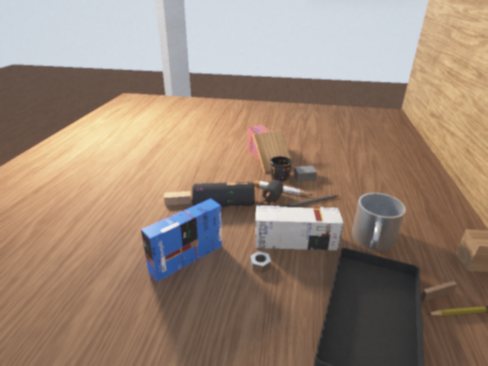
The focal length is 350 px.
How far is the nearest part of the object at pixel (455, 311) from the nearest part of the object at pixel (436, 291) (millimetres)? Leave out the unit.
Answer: 22
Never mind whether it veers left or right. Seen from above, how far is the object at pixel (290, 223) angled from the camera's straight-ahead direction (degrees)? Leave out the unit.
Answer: 88
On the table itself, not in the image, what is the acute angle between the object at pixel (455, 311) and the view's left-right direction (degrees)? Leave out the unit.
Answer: 6
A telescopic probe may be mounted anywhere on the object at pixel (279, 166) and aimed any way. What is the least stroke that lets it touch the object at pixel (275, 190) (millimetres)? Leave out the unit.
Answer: 51
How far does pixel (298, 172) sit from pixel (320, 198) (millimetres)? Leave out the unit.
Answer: 98
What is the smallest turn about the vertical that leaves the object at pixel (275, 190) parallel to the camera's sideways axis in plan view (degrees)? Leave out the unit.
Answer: 65
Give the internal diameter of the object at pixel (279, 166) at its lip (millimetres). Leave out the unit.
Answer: 50
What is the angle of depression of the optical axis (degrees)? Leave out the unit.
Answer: 30
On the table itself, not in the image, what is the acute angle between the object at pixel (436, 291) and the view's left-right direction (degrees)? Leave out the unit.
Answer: 18
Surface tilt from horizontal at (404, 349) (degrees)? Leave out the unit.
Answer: 0
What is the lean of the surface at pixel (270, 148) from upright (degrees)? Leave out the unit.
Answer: 44
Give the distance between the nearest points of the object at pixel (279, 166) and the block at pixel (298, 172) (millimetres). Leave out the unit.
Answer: 11
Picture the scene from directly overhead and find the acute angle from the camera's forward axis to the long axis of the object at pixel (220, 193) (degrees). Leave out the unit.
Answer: 85
